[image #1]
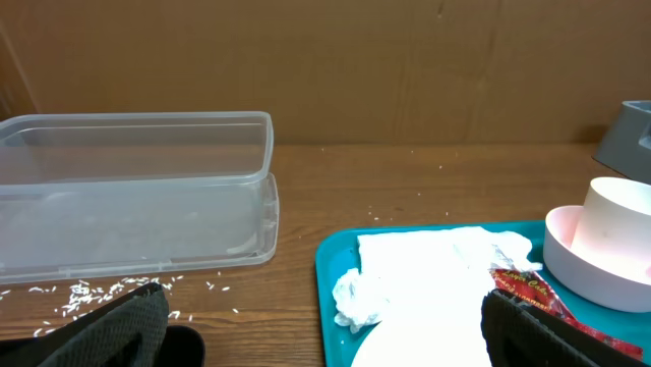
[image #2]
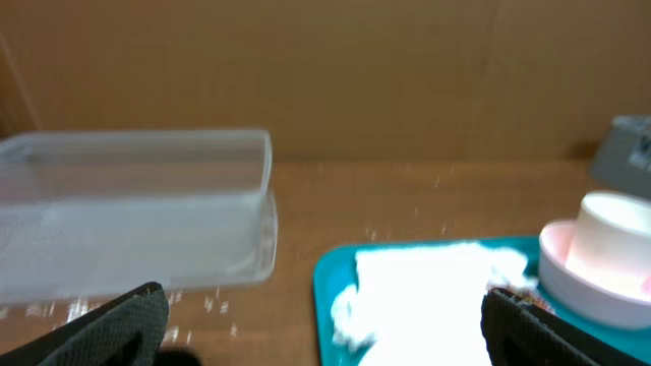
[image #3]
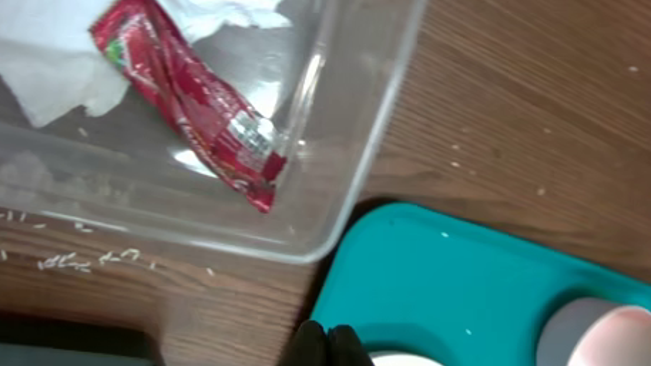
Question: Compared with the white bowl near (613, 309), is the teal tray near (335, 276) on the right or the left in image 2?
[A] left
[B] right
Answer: [A] left

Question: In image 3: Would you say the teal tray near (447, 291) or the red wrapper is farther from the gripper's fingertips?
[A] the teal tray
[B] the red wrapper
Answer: [A] the teal tray

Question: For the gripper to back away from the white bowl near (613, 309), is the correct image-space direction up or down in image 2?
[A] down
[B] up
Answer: [B] up

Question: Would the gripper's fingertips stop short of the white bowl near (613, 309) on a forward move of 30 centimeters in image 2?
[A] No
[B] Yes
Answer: [A] No

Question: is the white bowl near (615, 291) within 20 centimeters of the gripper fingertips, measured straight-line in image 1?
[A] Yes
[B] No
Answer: [B] No

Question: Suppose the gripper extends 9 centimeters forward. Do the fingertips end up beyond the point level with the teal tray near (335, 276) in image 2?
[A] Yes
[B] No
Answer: [B] No

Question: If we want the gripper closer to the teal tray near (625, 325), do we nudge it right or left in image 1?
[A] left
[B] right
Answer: [B] right

